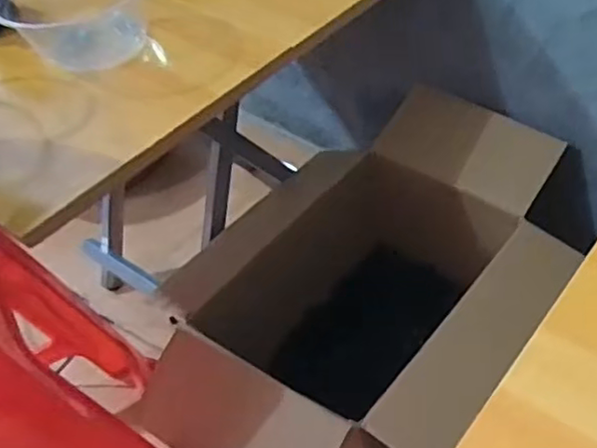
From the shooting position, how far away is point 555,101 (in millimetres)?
790

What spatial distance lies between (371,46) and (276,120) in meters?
0.35

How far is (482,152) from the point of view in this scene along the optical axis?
850mm

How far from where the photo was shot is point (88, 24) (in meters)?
0.71

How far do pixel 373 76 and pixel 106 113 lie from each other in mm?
573

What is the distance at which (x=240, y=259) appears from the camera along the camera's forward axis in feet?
2.80

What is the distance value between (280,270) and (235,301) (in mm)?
88

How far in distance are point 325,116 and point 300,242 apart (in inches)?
18.44

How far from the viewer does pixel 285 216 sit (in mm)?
909

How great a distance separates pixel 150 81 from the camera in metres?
0.68

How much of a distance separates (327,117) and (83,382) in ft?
2.17

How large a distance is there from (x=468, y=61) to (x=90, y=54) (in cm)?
46.6

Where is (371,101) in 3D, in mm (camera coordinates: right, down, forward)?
(140, -218, 1129)

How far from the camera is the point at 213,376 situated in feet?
2.59

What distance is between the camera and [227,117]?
2.900ft

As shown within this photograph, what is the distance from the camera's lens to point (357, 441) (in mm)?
637

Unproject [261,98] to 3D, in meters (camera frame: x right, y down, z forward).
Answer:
(-0.058, -0.251, 1.341)

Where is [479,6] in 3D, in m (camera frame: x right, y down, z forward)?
(0.240, -0.284, 0.797)
